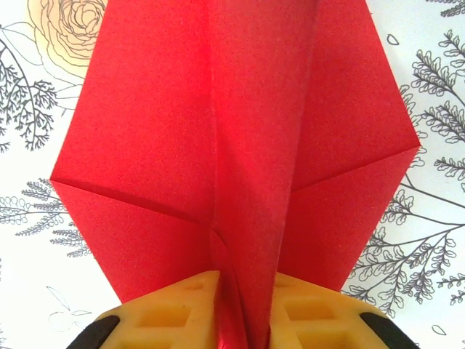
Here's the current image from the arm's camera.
Q: How far is the red paper at <212, 114> displaced sideways from the gripper fingers? (Unit: m)
A: Left: 0.008 meters
Q: Measured only along the gripper's pointing direction, how far away from the fingertips is the red paper at <212, 114>? (Unit: m)
A: 0.017 meters
